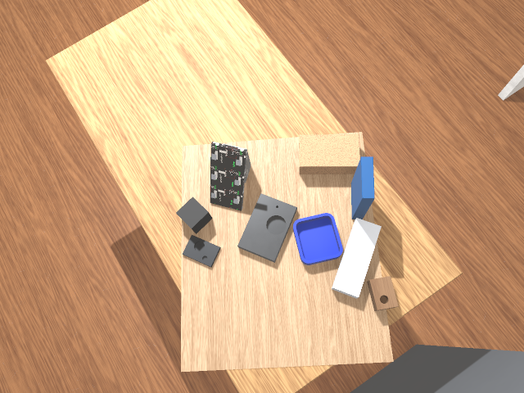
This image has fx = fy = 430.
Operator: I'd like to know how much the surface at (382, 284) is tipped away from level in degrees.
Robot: 0 deg
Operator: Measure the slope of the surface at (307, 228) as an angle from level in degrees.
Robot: 0 deg
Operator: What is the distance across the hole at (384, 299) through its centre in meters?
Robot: 0.017 m
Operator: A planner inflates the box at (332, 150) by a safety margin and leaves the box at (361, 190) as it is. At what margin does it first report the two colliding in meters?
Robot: 0.023 m
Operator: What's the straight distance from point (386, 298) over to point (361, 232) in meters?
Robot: 0.144 m
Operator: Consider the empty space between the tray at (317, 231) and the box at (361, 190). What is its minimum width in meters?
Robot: 0.041 m
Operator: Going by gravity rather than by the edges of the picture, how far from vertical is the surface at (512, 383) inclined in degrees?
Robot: 0 deg
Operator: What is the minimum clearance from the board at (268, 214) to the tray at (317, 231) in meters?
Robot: 0.007 m
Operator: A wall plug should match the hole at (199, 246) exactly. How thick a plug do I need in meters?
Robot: 0.024 m
